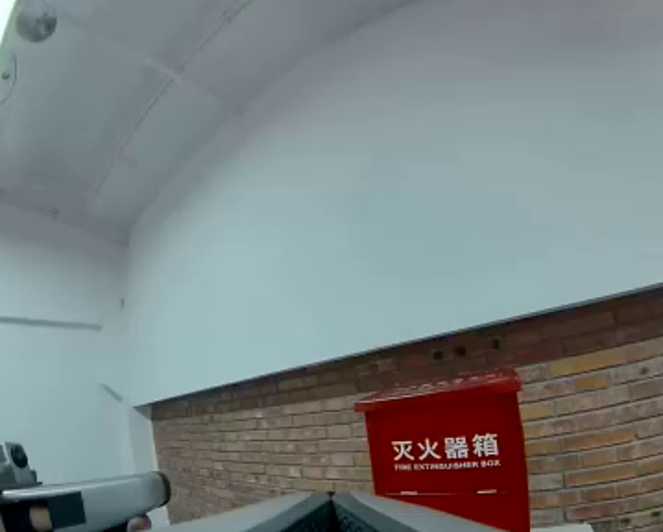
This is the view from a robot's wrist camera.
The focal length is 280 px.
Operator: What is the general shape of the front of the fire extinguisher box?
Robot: Roughly rectangular.
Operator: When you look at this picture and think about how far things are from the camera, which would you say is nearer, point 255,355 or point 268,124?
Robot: Point 255,355
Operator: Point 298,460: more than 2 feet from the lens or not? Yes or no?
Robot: Yes
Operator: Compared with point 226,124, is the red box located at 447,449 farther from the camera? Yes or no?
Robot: No
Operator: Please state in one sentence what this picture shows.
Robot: The picture shows a red fire extinguisher box in front of a brick wall, with a large white surface above it and parts of handheld or mounted equipment along the lower edge.
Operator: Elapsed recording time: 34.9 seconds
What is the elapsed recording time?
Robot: The elapsed recording time is 34.9 seconds.
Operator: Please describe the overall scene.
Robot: The view is tilted upwards in an indoor space with pale walls and a curved white ceiling. A brick section runs along the lower part of the wall, and a red box with white Chinese and English lettering stands before it. Grey gripper parts appear at the bottom edge, and a hand is partly visible by a grey device at the lower left.
